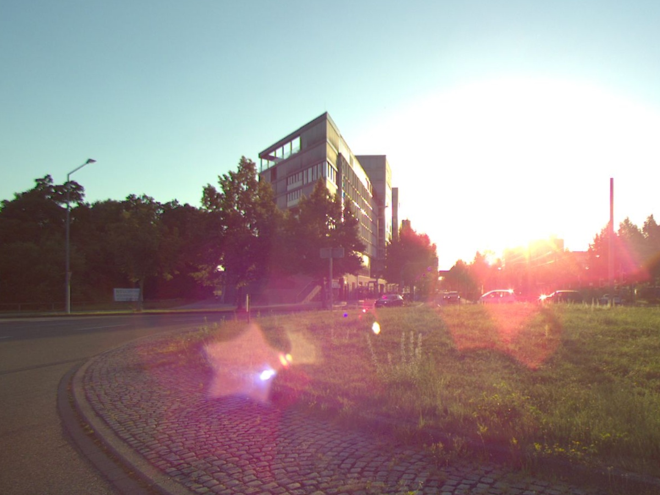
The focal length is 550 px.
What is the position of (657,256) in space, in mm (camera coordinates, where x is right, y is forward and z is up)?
(41588, 65233, -937)

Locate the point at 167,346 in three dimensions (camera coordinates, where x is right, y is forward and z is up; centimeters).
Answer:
(-395, 1404, -237)

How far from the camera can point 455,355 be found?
9.36m

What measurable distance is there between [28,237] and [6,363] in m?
57.6

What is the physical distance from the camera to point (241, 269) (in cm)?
4895

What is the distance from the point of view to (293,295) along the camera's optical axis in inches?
3080

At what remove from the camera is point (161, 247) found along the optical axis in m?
44.3

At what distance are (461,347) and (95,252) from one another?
65457 millimetres

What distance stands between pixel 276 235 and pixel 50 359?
117ft

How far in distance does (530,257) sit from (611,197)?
20774 millimetres

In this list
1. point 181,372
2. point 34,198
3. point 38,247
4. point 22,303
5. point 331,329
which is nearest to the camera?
point 181,372

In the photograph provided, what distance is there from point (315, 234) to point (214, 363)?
143ft

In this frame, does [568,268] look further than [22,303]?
Yes

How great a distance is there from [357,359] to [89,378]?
4.21m

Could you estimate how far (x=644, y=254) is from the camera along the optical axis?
6565 cm

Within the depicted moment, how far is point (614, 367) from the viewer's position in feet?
23.7

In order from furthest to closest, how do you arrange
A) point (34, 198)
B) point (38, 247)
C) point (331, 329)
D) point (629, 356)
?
point (34, 198)
point (38, 247)
point (331, 329)
point (629, 356)

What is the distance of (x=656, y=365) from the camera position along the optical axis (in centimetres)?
676

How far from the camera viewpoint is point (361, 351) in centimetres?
1032

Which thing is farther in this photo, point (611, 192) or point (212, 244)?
point (212, 244)

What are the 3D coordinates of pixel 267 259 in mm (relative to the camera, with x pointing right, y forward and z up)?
(-5341, 48938, -1048)

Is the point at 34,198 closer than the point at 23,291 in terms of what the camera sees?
No

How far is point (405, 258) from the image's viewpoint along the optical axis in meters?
78.8
